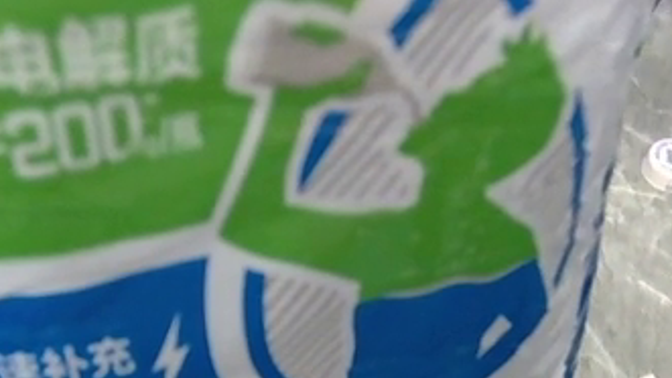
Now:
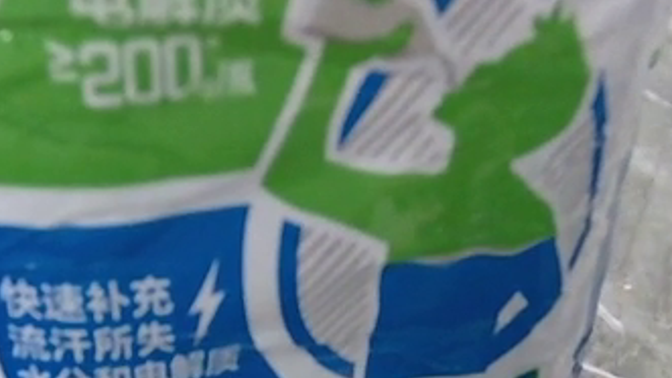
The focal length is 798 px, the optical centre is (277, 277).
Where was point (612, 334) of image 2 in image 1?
out of view
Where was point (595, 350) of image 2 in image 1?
out of view
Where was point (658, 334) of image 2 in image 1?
out of view
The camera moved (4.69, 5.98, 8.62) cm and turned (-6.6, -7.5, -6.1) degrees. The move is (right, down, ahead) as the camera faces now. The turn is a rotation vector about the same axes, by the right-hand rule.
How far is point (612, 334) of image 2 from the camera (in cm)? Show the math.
In image 1: out of view, so can't triangulate
Depth: about 25.5 cm
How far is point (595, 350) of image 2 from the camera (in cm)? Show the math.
In image 1: out of view, so can't triangulate
Depth: about 25.3 cm
